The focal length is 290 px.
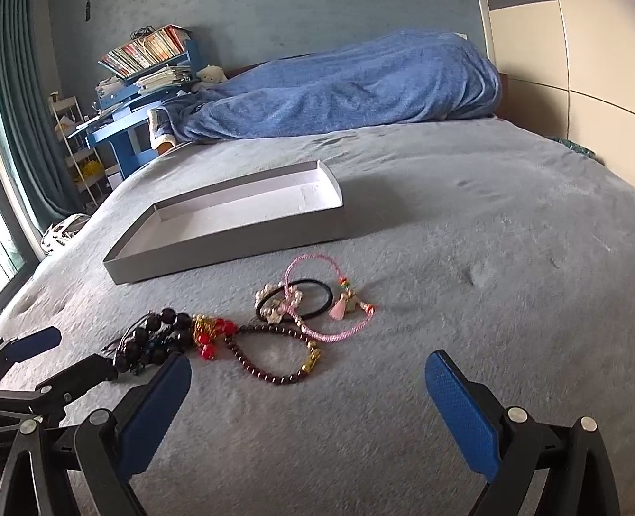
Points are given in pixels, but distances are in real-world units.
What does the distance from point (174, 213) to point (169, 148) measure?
78.9 cm

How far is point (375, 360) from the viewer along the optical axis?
0.572ft

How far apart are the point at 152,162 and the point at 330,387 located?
3.160 ft

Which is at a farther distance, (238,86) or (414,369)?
(238,86)

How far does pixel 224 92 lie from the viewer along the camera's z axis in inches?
46.86

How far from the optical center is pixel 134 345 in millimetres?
189

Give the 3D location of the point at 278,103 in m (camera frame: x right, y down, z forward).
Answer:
(-0.142, -0.587, 0.987)

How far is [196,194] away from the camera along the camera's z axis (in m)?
0.443

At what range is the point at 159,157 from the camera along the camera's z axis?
2.901 feet

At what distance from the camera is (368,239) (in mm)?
298

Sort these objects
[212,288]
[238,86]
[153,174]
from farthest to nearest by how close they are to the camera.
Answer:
1. [238,86]
2. [153,174]
3. [212,288]

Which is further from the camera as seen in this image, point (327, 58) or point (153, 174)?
point (327, 58)

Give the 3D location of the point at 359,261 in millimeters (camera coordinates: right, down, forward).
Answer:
(39, 3, 269)

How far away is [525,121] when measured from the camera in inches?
46.81

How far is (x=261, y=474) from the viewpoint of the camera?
119 mm

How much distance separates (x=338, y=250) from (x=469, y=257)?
0.128 metres

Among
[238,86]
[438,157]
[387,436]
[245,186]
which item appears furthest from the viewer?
[238,86]

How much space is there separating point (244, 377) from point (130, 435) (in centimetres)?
12.4

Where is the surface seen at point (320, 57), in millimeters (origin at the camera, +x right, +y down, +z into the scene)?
(25, -897, 1078)

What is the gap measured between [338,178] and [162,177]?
1.820ft

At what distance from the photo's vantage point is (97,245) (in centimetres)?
42.5

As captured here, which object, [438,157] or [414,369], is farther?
[438,157]

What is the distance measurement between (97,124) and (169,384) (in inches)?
75.88
